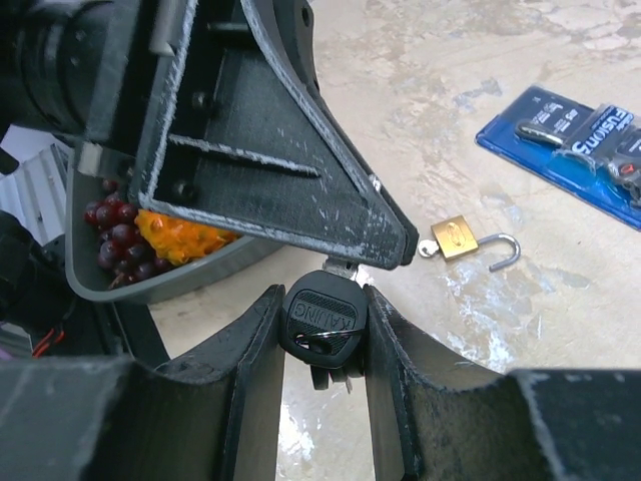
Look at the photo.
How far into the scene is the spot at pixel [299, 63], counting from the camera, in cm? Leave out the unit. 14
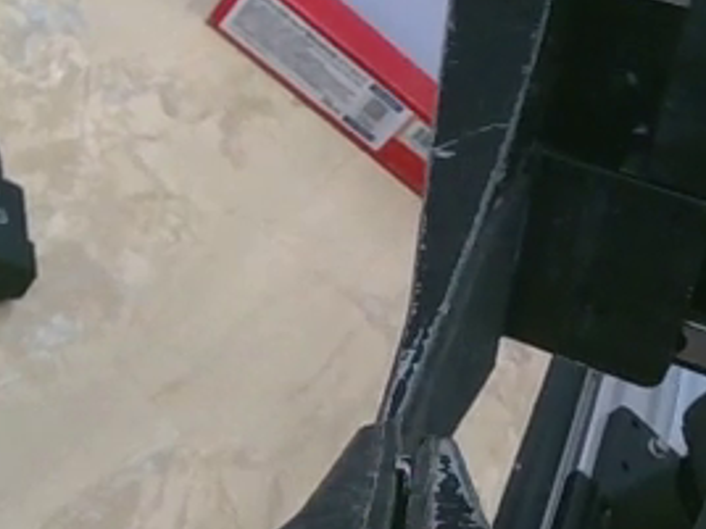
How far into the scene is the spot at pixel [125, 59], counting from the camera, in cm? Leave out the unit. 56
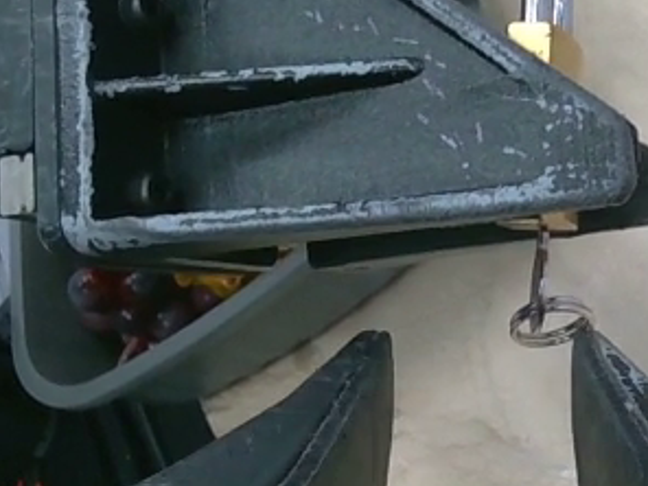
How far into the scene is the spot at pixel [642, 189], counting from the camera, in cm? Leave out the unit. 15
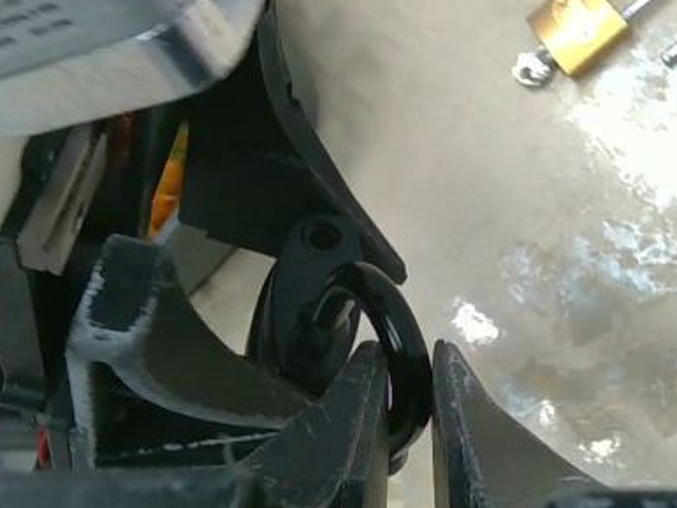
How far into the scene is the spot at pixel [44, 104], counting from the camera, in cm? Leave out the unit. 9
